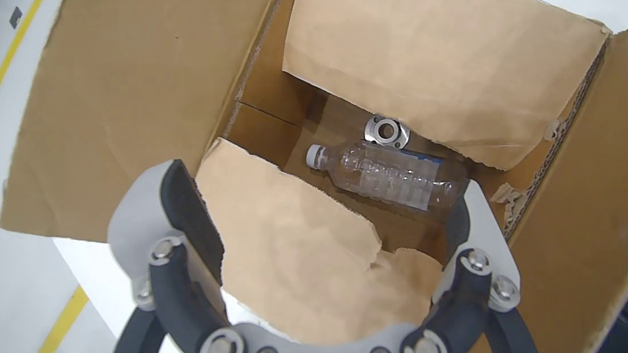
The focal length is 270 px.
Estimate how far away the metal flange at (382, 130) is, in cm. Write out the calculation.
Physical size: about 5.5 cm
Endpoints: (365, 126), (409, 137)
Size in pixels = sqrt((409 - 365)^2 + (137 - 126)^2) = 45 px
Distance = focal length * physical size / size in pixels = 270 * 5.5 / 45 = 33.0 cm
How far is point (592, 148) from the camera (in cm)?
14.8
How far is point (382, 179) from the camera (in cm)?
31.7
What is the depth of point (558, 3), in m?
0.30
